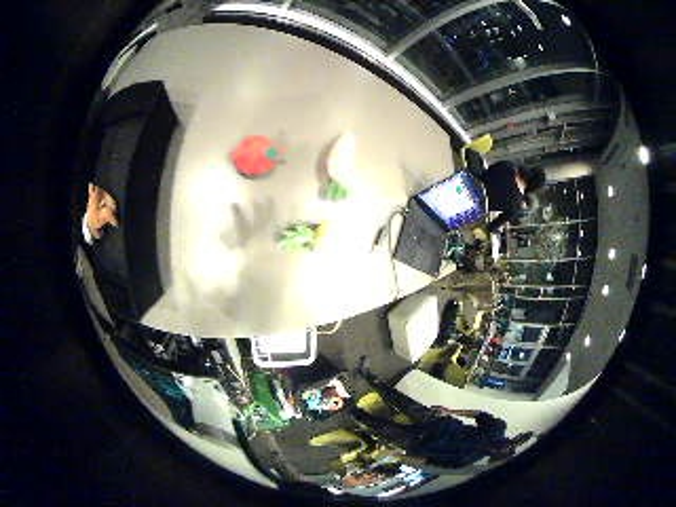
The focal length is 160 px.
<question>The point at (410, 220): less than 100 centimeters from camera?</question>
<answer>yes</answer>
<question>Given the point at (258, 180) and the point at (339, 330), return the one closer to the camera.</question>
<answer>the point at (258, 180)</answer>
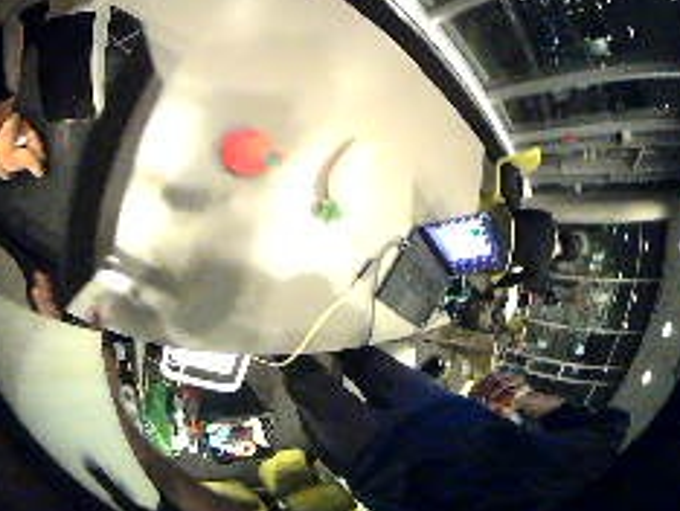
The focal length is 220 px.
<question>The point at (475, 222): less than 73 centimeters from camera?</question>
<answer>yes</answer>
